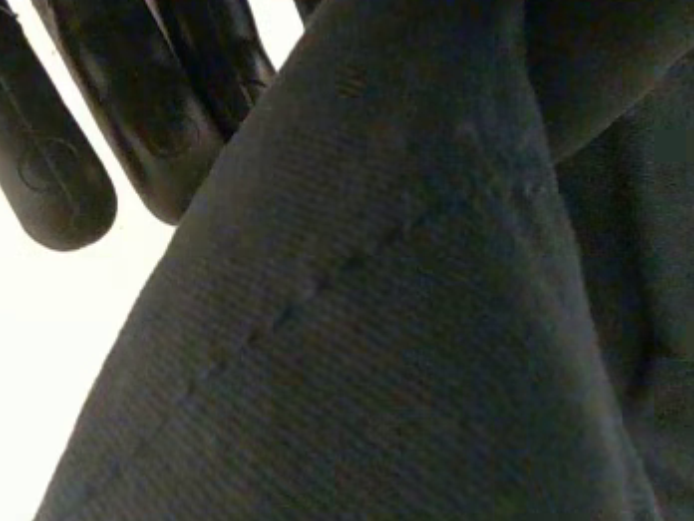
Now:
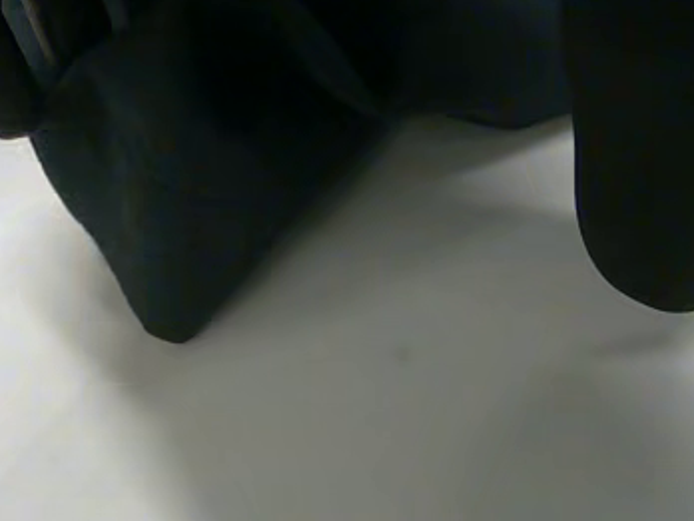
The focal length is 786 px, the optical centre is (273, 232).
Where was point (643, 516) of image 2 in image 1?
out of view
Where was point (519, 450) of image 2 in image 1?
out of view
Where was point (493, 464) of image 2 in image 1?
out of view
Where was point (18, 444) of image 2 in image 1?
out of view
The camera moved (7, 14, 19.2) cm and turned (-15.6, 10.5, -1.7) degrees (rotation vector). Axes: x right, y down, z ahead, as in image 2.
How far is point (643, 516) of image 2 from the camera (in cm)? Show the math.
Match in image 1: out of view, so can't triangulate
Estimated depth: about 17.3 cm
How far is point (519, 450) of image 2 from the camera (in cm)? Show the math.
Match in image 1: out of view, so can't triangulate
Estimated depth: about 19.3 cm
